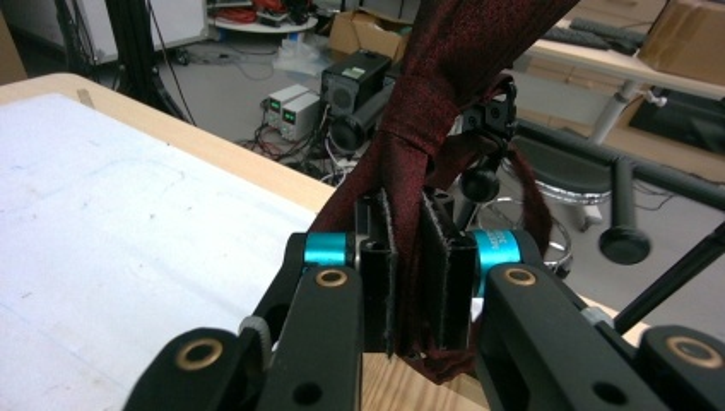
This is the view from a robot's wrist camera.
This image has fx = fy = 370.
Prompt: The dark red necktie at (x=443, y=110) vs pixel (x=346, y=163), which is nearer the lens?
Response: The dark red necktie at (x=443, y=110).

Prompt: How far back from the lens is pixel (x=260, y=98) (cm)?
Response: Approx. 194.1 cm.

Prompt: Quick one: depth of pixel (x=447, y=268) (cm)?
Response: Approx. 7.6 cm.

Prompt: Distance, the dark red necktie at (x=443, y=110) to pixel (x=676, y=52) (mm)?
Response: Approx. 1358 mm.

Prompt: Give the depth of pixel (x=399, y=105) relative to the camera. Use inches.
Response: Approx. 3.5 in.

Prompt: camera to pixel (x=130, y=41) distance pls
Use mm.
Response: Approx. 1115 mm.

